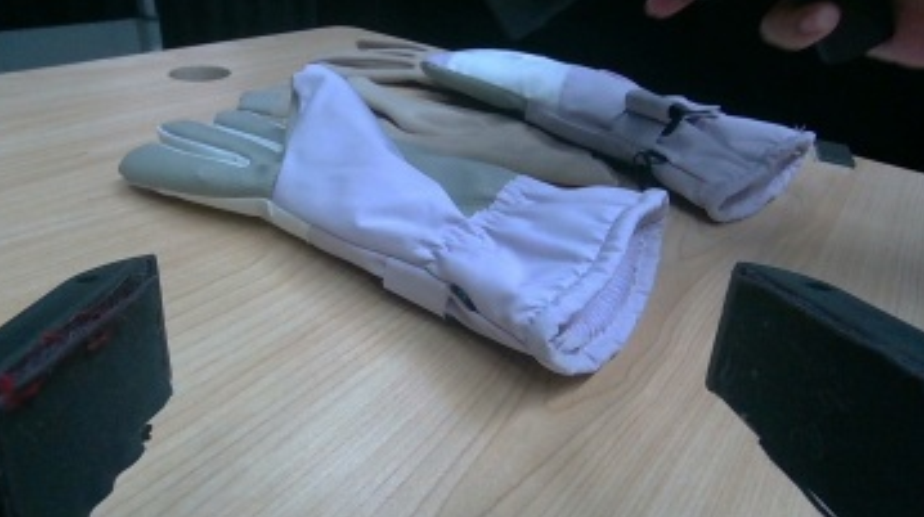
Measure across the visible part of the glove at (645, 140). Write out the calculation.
True size ≈ 23.4 cm
Edges: (425, 74), (787, 183)
Apparent size = √((787 − 425)² + (183 − 74)²) = 378 px
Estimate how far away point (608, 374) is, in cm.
18.9
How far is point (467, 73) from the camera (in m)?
0.378
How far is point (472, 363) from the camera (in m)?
0.191
